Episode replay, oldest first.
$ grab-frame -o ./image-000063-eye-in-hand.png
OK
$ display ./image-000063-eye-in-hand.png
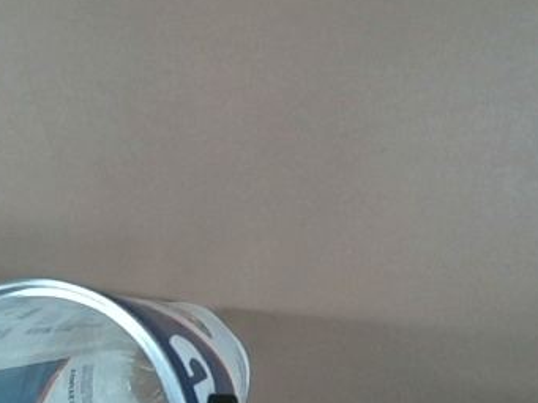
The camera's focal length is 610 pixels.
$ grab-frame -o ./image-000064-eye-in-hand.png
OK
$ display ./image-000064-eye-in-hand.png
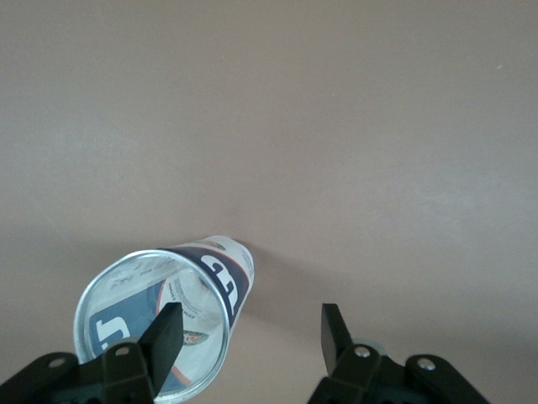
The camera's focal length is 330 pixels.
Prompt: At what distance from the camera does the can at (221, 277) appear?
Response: 19.7 centimeters

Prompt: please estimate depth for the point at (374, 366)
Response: 10.6 centimeters

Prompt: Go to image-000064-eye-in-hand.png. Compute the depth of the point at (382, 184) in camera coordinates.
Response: 36.2 centimeters

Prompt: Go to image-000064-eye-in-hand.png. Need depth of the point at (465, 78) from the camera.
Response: 36.4 centimeters

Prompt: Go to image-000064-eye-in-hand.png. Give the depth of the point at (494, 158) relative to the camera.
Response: 35.9 centimeters

